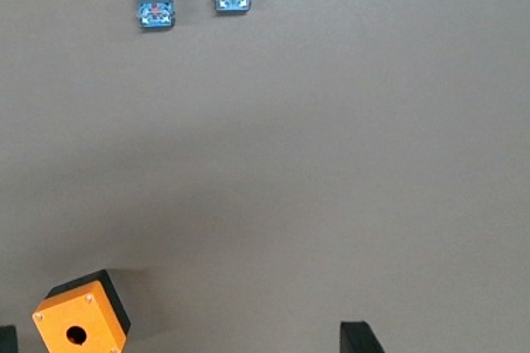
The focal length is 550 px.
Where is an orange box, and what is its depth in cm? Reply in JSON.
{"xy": [81, 319], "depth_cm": 57.1}
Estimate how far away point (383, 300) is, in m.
0.620
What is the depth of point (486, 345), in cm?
62.4
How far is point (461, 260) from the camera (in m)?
0.608
